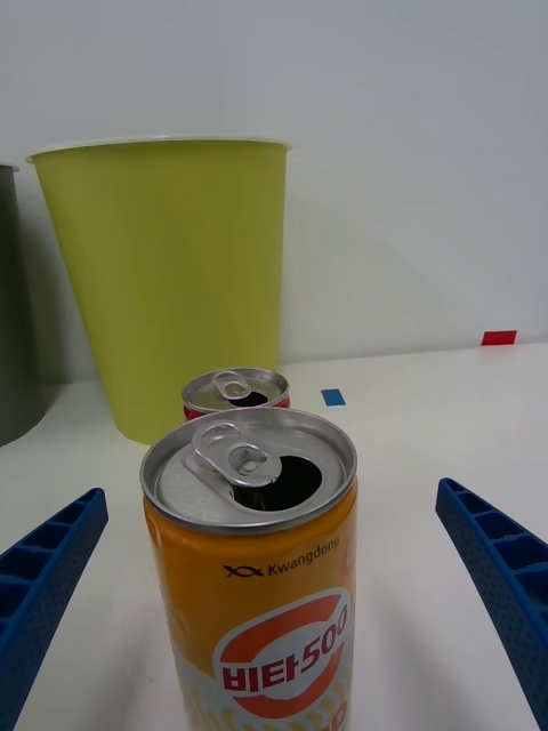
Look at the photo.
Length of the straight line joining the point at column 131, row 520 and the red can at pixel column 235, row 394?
13.6 cm

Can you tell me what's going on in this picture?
Two blue gripper fingers reach toward an opened orange drink can on a white surface, with another can and a yellow-green bin behind it.

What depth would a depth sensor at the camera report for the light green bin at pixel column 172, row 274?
31.4 cm

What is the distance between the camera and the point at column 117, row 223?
29.6 cm

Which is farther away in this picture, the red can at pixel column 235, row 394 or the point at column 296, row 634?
the red can at pixel column 235, row 394

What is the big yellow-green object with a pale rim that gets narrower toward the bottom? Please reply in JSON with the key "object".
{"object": "bin"}

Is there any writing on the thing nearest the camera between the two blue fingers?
Yes, there is printed writing on it.

